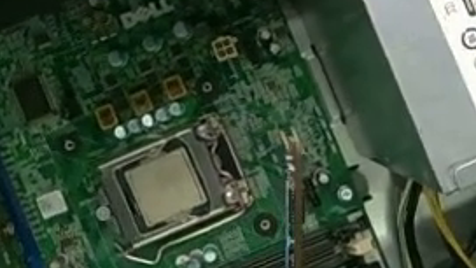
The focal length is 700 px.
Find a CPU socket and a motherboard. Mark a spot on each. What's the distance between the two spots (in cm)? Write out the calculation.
CPU socket: pixel (179, 186), depth ≈ 34.4 cm
Motherboard: pixel (60, 183), depth ≈ 34.8 cm
Offset across the image ≈ 6.0 cm
Depth offset = 34.8 - 34.4 = 0.4 cm
Total distance = sqrt(offset across the image^2 + depth offset^2) = sqrt(6.0^2 + 0.4^2) = 6.0 cm
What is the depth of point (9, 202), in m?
0.334
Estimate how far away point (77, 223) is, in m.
0.348
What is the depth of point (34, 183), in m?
0.348
